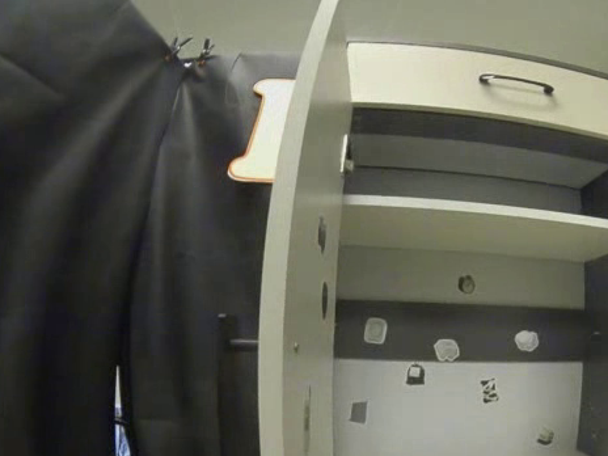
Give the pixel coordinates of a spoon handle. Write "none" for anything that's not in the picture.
none
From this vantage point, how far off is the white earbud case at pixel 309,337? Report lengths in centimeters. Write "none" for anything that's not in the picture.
none
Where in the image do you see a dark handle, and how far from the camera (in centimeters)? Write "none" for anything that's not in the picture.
514,81, 55.0 centimeters
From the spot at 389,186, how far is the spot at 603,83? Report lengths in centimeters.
45.2 centimeters
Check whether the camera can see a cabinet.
Yes
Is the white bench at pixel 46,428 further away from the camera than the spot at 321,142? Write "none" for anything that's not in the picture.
none
